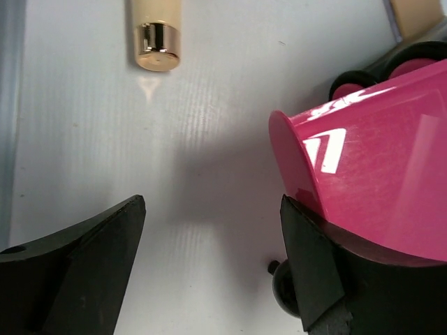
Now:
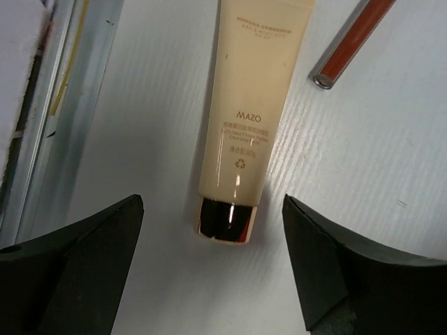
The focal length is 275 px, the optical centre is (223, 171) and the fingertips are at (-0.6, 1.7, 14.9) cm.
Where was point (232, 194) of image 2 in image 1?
[160, 16]
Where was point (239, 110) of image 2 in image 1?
out of view
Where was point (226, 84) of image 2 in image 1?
out of view
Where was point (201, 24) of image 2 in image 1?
out of view
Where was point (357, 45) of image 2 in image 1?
out of view
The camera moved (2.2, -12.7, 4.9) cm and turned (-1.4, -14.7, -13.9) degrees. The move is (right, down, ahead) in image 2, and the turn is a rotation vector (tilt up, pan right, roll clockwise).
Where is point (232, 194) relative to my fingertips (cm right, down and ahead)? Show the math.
Same point in image 1: (160, 16)
Lens distortion: small
Without the rotation = (160, 16) rotated by (1.4, 14.7, 13.9) degrees = (270, 6)
Shift in y = 6 - 194 = -188 px
Pixels from centre = 6 - 171 = -165 px
Depth = (focal length * move down - pixels from centre * move ahead) / shift = (275 * (-12.7) - (-165) * 4.9) / (-188) = (-3492.5 - (-808.5)) / (-188) = -2684 / (-188) = 14.3 cm
Right of the camera = (x - centre x) * depth / focal length = (232 - 223) * 14.3 / 275 = 0.5 cm
Down from the camera = (y - centre y) * depth / focal length = (194 - 171) * 14.3 / 275 = 1.2 cm
Offset = (right, down, depth) - fingertips = (0.5, 1.2, 14.3) - (-0.6, 1.7, 14.9) = (1.1, -0.5, -0.6) cm
Would closing now pinch that exact spot? yes
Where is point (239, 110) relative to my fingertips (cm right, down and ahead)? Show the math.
Same point in image 1: out of view, so can't triangulate
Depth by eye ~ 13.9 cm
Right of the camera = (x - centre x) * depth / focal length = (239 - 223) * 13.9 / 275 = 0.8 cm
Down from the camera = (y - centre y) * depth / focal length = (110 - 171) * 13.9 / 275 = -3.1 cm
Offset = (right, down, depth) - fingertips = (0.8, -3.1, 13.9) - (-0.6, 1.7, 14.9) = (1.4, -4.8, -1.0) cm
Would closing now pinch that exact spot? no
